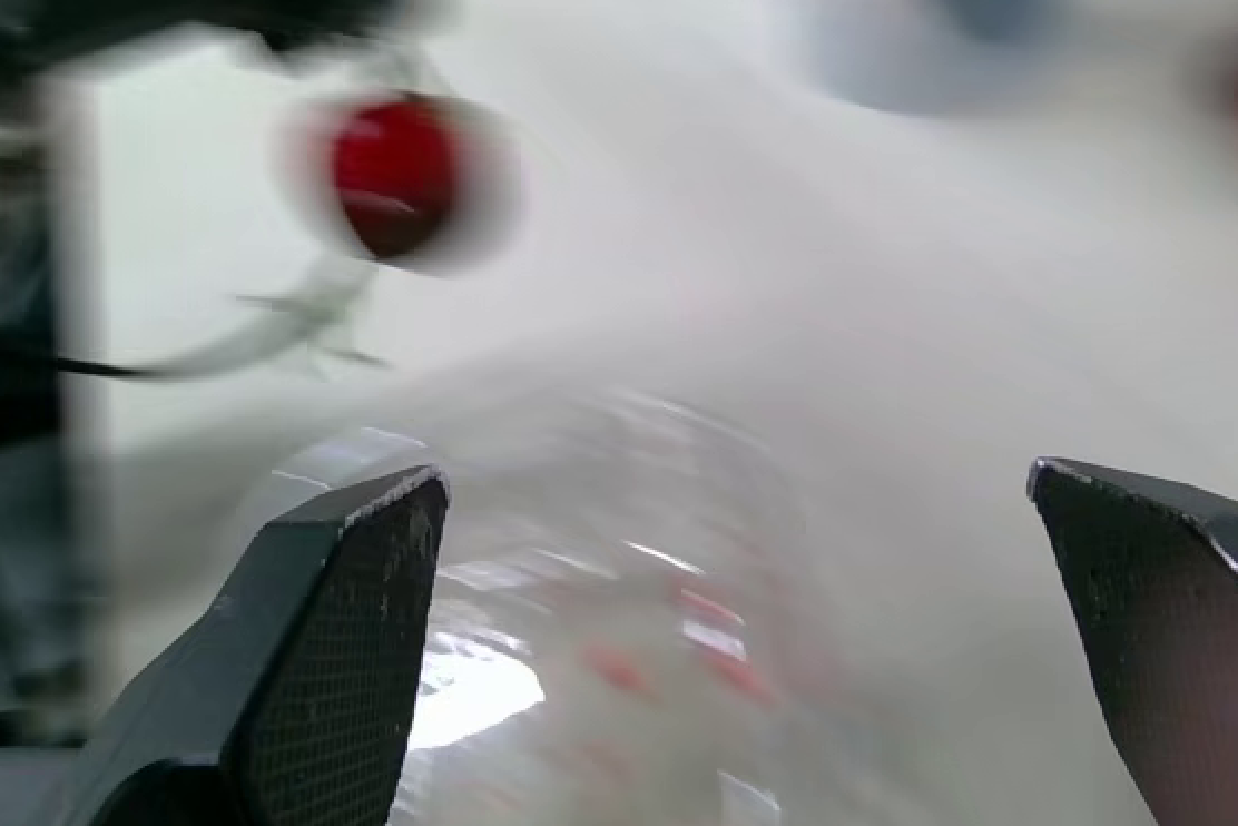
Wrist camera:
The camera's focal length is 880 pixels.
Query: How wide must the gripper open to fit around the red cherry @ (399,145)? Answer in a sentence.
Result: From the image, the width of the red cherry @ (399,145) is estimated at 0.022 meters.
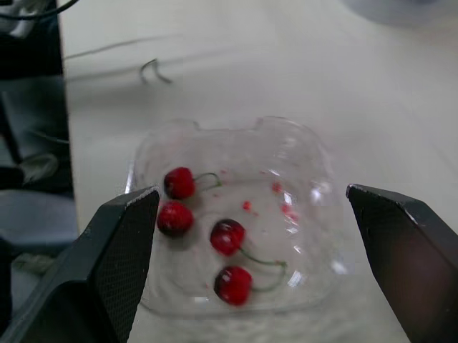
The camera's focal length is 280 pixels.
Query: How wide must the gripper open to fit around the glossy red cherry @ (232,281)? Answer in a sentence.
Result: From the image, the width of the glossy red cherry @ (232,281) is estimated at 0.031 meters.
